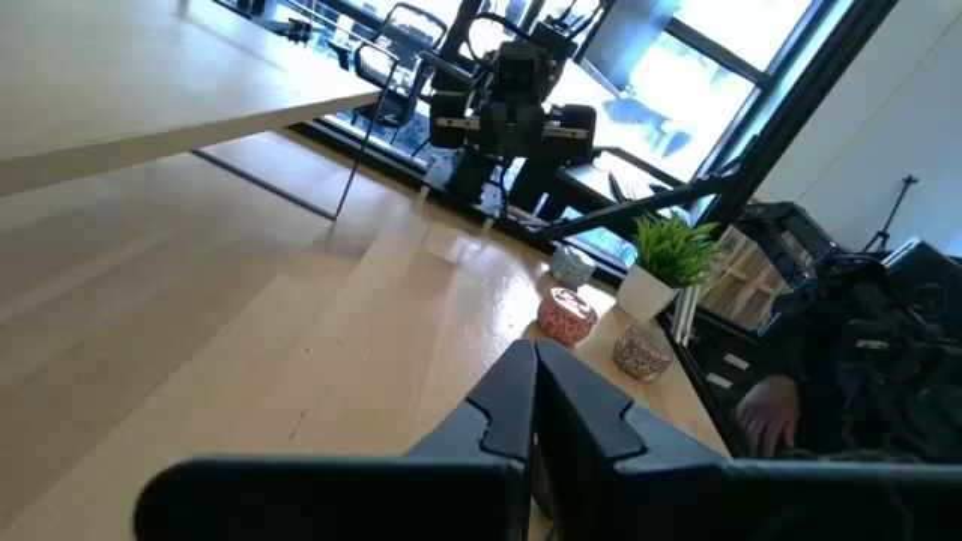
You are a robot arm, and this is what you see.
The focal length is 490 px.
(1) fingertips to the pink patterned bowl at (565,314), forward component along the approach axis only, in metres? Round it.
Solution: Approx. 0.39 m.
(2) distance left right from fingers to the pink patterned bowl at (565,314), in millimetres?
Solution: It's 76 mm to the right.
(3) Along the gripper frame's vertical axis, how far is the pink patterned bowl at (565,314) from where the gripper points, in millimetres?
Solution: Shift 168 mm down.
